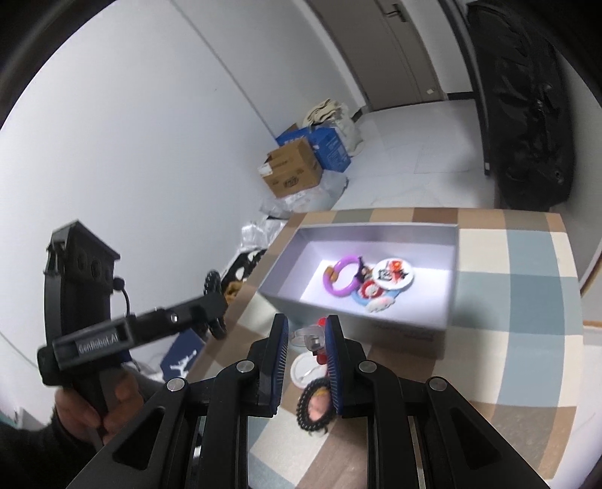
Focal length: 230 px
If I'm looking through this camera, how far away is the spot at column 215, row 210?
About 105 cm.
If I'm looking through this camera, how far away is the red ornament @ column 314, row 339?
About 13 cm.
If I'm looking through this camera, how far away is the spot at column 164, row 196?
About 85 cm.
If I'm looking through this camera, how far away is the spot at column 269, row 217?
About 126 cm.
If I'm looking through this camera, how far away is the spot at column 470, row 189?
About 79 cm.
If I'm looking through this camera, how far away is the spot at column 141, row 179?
About 76 cm.
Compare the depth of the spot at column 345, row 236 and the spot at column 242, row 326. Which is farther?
The spot at column 242, row 326.
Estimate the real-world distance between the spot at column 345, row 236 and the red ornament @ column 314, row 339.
About 15 cm.
